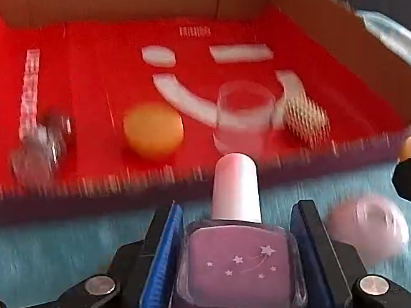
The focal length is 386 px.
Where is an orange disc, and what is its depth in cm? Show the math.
Pixel: (152, 131)
Edge pixels: (123, 131), (184, 131)
Size in the image = 184 − 123 = 61 px
Actual size ≈ 3.8 cm
Distance = focal length × actual size / size in the image = 386 × 3.8 / 61 = 24.0 cm
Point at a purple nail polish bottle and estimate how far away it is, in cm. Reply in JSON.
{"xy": [238, 277], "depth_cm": 9.2}
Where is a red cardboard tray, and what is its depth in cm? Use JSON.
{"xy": [113, 203], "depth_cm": 18.2}
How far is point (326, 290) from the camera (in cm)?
7.7
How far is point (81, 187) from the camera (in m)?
0.162
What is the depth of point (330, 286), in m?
0.077
